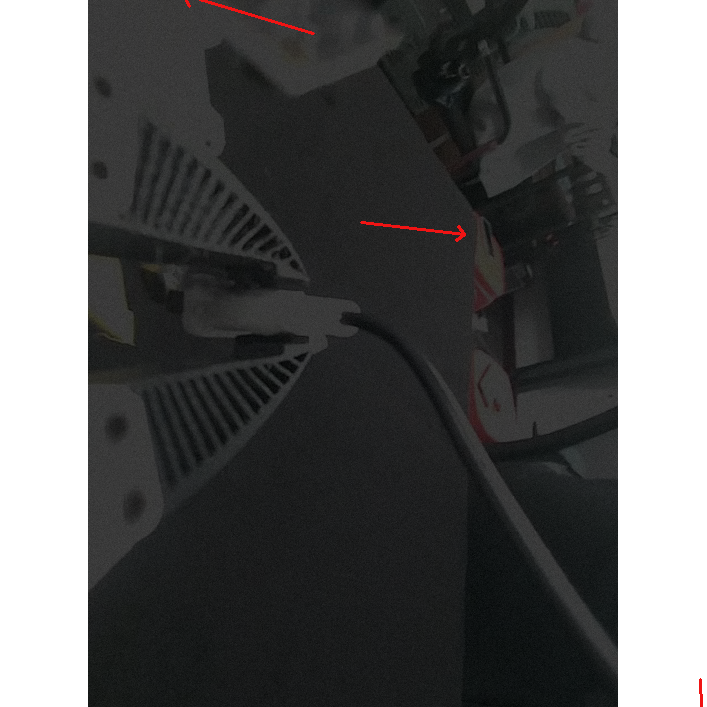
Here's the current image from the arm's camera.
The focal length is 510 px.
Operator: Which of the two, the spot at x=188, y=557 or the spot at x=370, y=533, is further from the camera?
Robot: spot at x=370, y=533
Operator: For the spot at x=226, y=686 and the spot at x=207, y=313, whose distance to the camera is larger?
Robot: spot at x=226, y=686
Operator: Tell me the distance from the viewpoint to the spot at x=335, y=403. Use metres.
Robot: 0.382
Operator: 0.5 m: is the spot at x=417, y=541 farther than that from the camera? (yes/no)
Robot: no
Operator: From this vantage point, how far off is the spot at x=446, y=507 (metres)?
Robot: 0.468
